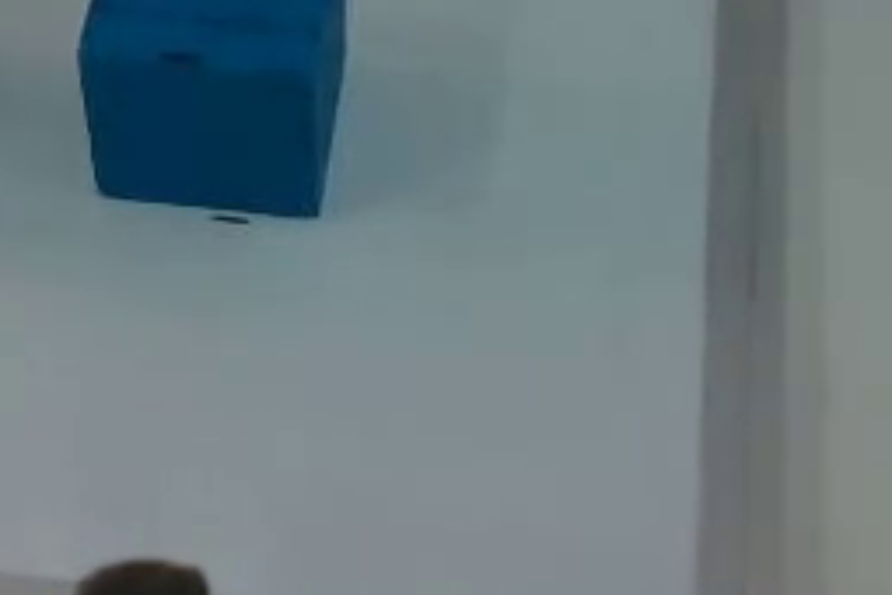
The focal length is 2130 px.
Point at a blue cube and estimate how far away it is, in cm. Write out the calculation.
Pixel: (215, 15)
Opposite edges: (81, 39), (339, 64)
Apparent size = √((339 − 81)² + (64 − 39)²) = 259 px
Physical size ≈ 5.4 cm
Depth = focal length × physical size ÷ apparent size = 2130 × 5.4 ÷ 259 = 44.4 cm
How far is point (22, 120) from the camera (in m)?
0.486
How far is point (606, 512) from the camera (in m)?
0.417
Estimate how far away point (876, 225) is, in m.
0.464
